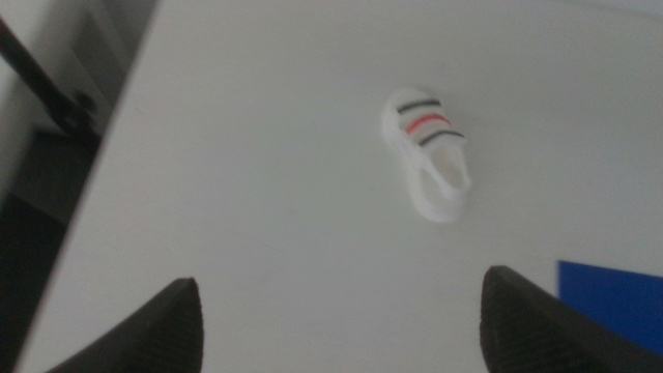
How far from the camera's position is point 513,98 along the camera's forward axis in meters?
0.477

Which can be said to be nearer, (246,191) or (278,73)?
(246,191)

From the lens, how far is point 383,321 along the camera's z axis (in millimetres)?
382

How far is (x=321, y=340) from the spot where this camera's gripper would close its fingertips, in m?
0.269

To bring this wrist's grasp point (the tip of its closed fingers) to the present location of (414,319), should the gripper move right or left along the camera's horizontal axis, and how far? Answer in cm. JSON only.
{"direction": "right", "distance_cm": 6.5}

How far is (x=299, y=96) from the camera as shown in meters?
0.456

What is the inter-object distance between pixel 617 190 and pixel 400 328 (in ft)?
0.829

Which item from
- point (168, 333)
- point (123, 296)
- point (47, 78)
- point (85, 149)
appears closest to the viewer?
point (168, 333)

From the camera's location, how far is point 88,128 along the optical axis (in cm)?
47.3

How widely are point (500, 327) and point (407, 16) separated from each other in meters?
0.458

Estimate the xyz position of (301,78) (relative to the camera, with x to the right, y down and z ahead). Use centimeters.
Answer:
(-2.9, -10.7, 46.4)

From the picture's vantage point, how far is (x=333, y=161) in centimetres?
43.3

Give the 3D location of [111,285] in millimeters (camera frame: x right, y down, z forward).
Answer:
(-174, 78, 374)

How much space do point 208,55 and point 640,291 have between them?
1.484 ft

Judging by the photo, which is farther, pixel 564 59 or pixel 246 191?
pixel 564 59

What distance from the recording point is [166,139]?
1.397 feet

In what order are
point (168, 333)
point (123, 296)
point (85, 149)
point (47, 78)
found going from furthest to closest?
1. point (85, 149)
2. point (47, 78)
3. point (123, 296)
4. point (168, 333)

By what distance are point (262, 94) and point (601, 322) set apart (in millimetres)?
362

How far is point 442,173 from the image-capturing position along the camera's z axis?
0.423 meters

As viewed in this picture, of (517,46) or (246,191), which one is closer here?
(246,191)

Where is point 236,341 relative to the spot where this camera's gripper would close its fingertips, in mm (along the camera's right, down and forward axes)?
(-77, 89, 247)

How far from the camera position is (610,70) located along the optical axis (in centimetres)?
50.2

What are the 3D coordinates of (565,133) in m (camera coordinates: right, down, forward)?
(0.231, -0.053, 0.467)

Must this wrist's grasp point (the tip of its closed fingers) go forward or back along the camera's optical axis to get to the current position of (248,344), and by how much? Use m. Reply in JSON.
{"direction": "forward", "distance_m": 0.247}

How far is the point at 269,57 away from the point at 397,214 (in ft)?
0.664

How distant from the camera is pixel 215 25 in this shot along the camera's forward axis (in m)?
0.479

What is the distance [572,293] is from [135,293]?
14.31 inches
